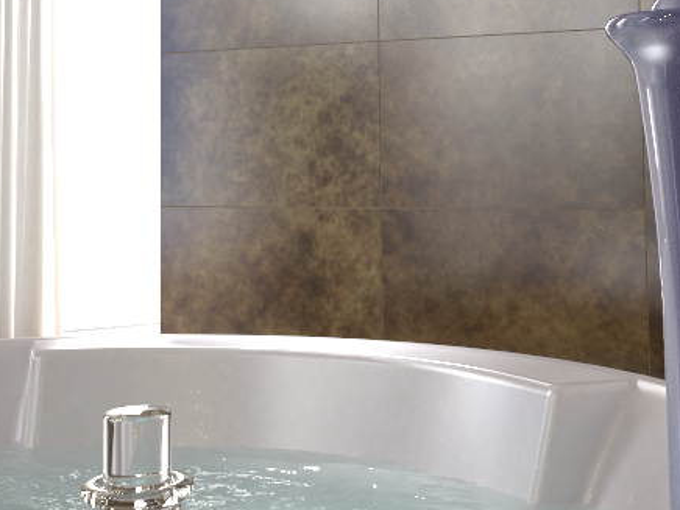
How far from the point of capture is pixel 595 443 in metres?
1.61

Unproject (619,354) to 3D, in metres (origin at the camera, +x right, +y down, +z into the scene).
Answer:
(0.55, 0.19, 2.65)

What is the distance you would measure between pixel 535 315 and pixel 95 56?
185cm

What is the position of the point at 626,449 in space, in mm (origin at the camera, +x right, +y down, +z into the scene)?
(330, 221, 1581)

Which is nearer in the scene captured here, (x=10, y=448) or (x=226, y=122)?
(x=10, y=448)

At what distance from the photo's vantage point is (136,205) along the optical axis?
411cm

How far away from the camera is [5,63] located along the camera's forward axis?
336 cm

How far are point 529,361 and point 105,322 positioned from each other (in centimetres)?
260

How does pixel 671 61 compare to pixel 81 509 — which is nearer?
pixel 671 61

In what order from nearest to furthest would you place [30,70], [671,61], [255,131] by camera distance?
[671,61] < [255,131] < [30,70]

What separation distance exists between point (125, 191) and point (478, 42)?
64.8 inches

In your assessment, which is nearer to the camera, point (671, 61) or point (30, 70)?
point (671, 61)

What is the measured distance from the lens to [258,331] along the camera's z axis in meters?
3.08

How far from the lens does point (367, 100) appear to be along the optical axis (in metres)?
2.89

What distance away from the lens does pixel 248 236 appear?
308cm

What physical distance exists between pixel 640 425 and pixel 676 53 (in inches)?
51.8

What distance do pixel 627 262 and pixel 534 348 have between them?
27cm

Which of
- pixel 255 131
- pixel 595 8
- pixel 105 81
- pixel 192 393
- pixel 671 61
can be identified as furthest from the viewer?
pixel 105 81

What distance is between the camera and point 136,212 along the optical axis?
4114 millimetres

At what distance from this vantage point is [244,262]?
3.09 m

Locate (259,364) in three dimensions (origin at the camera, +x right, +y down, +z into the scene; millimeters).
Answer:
(-111, 149, 1974)

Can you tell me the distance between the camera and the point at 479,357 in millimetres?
1826

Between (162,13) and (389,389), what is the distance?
1.57m
